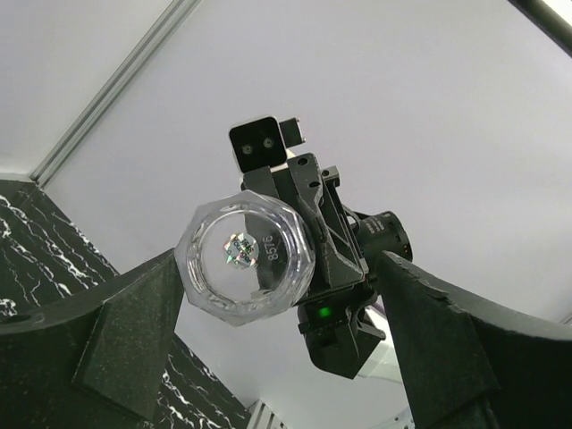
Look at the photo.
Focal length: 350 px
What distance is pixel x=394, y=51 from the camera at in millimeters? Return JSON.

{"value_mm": 700}

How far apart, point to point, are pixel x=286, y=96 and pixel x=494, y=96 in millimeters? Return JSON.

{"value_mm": 413}

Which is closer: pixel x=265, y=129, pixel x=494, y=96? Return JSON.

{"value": "pixel x=265, y=129"}

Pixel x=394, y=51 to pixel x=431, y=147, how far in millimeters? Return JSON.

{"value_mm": 207}

